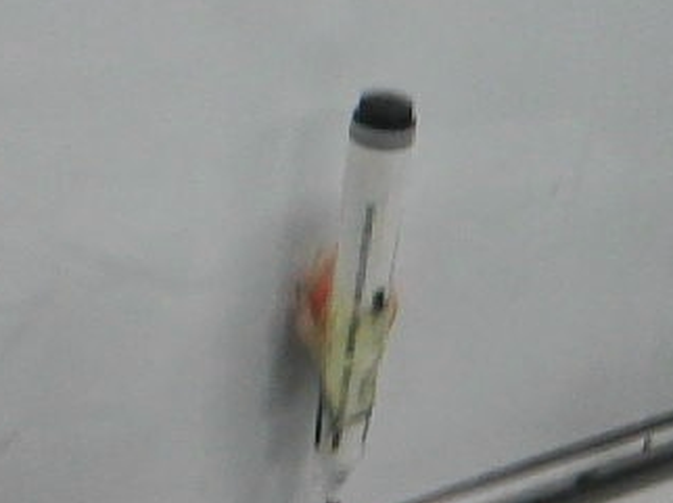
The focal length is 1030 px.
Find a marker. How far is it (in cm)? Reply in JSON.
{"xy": [354, 301], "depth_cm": 25.6}
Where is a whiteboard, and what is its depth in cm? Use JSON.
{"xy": [11, 113], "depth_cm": 21.5}
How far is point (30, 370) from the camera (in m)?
0.252
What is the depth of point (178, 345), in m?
0.268
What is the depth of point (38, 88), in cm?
21.4
